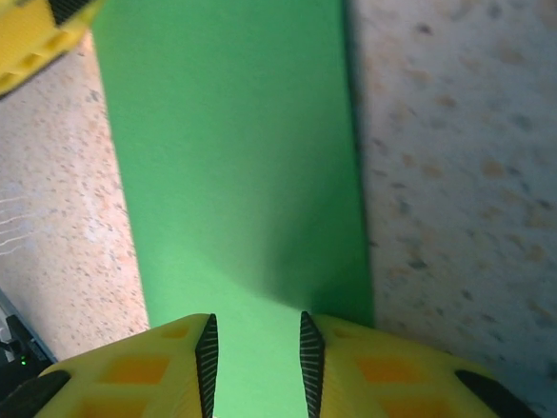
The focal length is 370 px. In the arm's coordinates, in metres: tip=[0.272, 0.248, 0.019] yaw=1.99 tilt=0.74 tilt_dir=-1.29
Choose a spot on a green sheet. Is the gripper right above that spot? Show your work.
Green sheet: at (221, 55)
Going straight down, the gripper lands at: (290, 307)
Gap right in the image ≈ -0.023 m
Gap up in the image ≈ 0.065 m
Image right, in the arm's axes = (cos(yaw), sin(yaw)) = (cos(1.99), sin(1.99)) = (-0.407, 0.913)
Image up, in the arm's axes = (-sin(yaw), cos(yaw)) = (-0.913, -0.407)
Move = gap right × image right + gap up × image up = -0.023 × (-0.407, 0.913) + 0.065 × (-0.913, -0.407) = (-0.050, -0.047) m
Target = tip + move = (0.272, 0.248) + (-0.050, -0.047) = (0.222, 0.201) m
Distance to move = √((-0.050)² + (-0.047)²) = 0.069 m
Lined up (within 0.02 m)? 0.069 ≥ 0.02, so no
